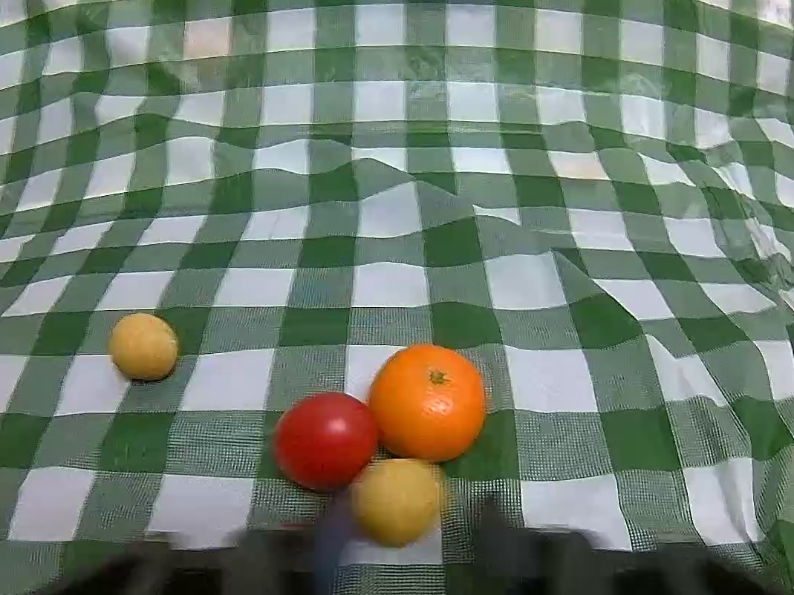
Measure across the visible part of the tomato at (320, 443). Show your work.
Actual size ≈ 3.3 cm
Edge pixels: (289, 479), (360, 401)
Size in pixels = √((360 - 289)² + (479 - 401)²) = 105 px
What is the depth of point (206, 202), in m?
0.297
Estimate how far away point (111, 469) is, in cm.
17.0
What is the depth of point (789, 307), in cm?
24.4
